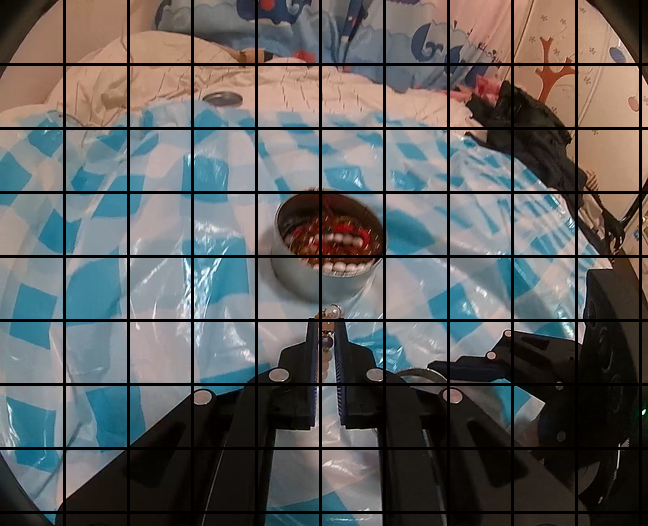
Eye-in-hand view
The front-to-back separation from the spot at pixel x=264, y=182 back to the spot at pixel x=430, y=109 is 17.9in.
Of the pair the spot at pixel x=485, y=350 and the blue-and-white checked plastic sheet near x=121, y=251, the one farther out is the spot at pixel x=485, y=350.
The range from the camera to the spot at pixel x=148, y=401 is 5.0in.
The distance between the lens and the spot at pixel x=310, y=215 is 9.7in.
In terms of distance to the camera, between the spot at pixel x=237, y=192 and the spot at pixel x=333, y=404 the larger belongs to the spot at pixel x=237, y=192.
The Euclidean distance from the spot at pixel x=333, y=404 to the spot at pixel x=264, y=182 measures 9.0in.
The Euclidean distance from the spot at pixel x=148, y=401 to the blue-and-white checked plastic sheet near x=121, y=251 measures 4.4in.
